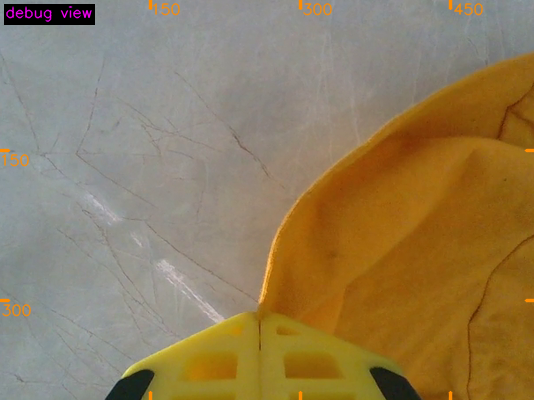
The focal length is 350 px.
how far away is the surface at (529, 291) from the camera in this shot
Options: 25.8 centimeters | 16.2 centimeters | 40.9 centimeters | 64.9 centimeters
16.2 centimeters
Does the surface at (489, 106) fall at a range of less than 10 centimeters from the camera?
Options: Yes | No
No
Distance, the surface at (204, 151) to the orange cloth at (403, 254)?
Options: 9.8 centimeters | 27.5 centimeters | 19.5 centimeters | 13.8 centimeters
9.8 centimeters
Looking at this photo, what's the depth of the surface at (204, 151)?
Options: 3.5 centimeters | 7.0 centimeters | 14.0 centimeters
14.0 centimeters
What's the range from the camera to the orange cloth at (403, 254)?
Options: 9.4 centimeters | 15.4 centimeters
15.4 centimeters
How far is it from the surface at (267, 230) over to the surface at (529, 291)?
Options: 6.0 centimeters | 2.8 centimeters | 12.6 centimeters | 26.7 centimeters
12.6 centimeters
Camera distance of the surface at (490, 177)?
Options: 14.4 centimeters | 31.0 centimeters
14.4 centimeters
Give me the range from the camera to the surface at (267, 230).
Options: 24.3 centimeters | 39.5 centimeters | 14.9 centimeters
14.9 centimeters
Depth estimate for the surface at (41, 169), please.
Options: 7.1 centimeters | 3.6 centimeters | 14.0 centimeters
14.0 centimeters
